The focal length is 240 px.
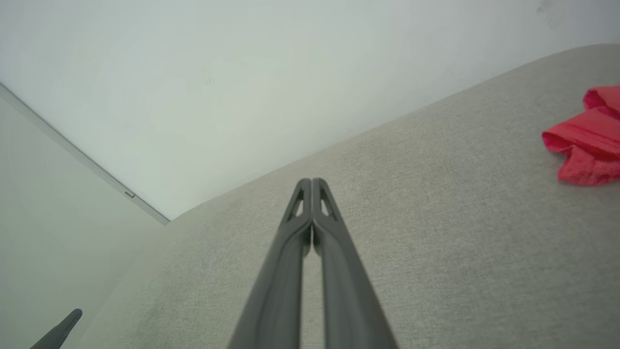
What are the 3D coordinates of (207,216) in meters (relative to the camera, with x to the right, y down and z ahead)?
(-0.248, 0.109, 0.579)

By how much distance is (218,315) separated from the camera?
304mm

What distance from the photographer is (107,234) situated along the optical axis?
34.85 inches

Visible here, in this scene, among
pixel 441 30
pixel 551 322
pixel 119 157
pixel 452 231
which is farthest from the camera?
pixel 119 157

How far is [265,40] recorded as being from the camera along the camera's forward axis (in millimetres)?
575

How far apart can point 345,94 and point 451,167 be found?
40.2 centimetres

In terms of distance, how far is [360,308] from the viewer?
0.176 ft

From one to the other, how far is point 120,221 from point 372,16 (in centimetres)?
113.8

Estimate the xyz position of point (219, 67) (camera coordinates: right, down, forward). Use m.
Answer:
(-0.238, -0.280, 0.631)

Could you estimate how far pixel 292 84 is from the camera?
2.060ft

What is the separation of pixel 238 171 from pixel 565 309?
2.675 feet

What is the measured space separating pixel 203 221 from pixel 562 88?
2.230ft

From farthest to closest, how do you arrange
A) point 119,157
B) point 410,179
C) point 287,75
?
point 119,157 > point 287,75 > point 410,179

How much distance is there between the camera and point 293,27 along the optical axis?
1.804ft

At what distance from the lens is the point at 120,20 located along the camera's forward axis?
0.60m

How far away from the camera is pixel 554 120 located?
0.25 meters

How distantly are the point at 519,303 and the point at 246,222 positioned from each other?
384 mm

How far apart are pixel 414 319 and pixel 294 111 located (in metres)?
0.58

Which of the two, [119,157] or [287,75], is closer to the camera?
[287,75]

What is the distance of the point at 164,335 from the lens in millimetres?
332

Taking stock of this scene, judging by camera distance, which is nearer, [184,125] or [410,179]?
[410,179]

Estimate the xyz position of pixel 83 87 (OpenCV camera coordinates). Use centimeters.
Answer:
(-72.6, -27.3, 73.2)

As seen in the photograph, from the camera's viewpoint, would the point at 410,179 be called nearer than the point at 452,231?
No
